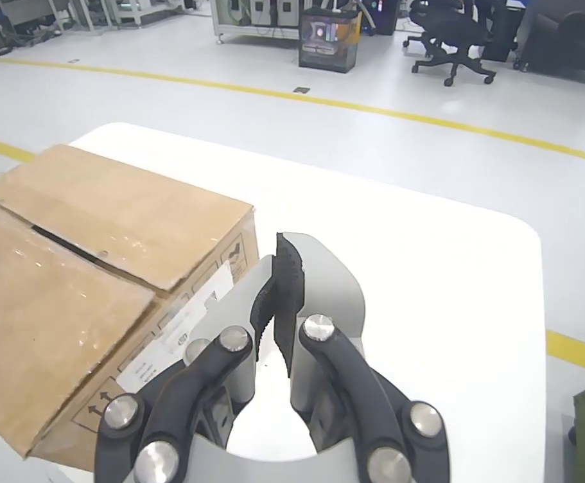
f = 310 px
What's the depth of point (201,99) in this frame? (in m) 2.352 m
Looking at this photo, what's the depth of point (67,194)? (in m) 0.310 m
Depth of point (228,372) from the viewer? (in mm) 77 mm
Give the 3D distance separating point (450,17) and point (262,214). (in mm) 2828 mm
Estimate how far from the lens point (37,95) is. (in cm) 262.1 cm
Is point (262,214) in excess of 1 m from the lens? No
